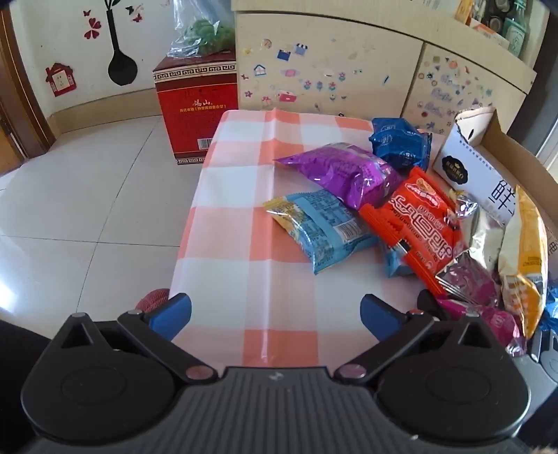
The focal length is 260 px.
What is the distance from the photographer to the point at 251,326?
7.03 inches

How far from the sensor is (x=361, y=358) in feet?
0.213

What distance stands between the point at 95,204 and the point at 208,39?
1.743 feet

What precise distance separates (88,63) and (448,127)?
3.782 ft

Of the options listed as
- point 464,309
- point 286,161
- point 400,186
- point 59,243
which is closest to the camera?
point 464,309

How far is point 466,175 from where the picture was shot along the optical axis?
243mm

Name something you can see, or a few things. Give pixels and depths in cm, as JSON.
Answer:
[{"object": "stickered cabinet", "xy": [331, 70], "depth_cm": 31.3}, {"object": "red-orange packet", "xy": [422, 224], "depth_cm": 18.5}, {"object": "white carton", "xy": [464, 161], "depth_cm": 23.8}, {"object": "purple bag", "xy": [345, 171], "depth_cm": 21.4}, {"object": "dark blue bag", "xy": [401, 143], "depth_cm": 25.2}, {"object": "red box", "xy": [195, 108], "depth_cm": 54.8}]

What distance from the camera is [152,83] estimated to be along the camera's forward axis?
2.474 ft

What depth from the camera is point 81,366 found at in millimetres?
50

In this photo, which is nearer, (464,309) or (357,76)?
(464,309)

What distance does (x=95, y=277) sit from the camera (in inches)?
19.23

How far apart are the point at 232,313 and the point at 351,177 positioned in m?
0.147

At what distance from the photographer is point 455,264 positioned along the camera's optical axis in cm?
15.9

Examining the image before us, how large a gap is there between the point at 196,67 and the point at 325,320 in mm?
549

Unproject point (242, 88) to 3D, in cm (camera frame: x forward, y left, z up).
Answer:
(34.7, 5.0, 22.0)

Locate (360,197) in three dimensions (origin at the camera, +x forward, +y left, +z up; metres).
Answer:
(0.203, -0.069, 0.030)

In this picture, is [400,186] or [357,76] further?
[357,76]

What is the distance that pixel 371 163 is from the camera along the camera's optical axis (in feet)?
0.739
